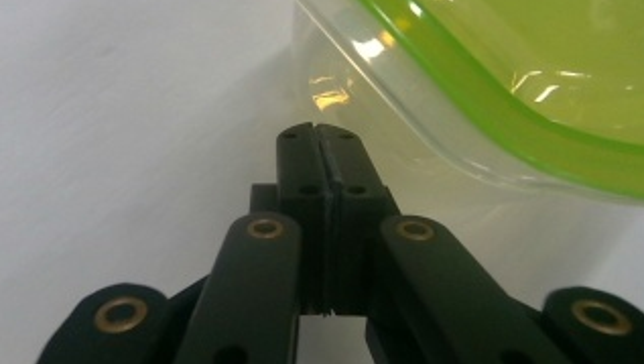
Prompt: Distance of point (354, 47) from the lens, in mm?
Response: 128 millimetres

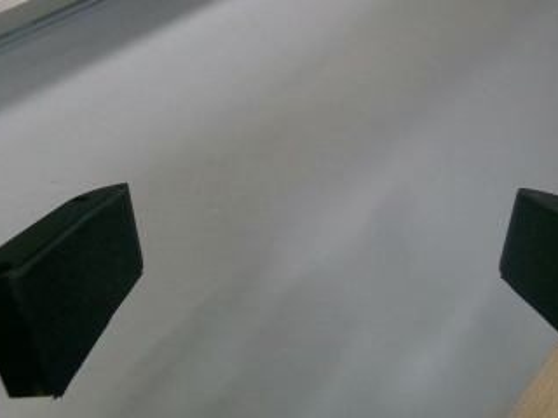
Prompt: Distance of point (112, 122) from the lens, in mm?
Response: 173 millimetres

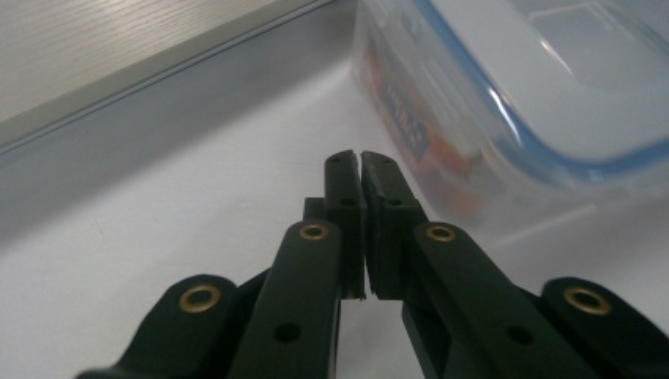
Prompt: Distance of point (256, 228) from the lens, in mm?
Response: 136 millimetres

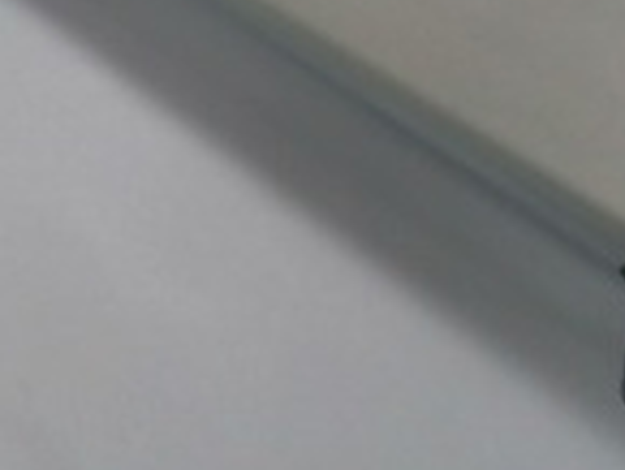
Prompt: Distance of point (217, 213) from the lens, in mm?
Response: 247 millimetres

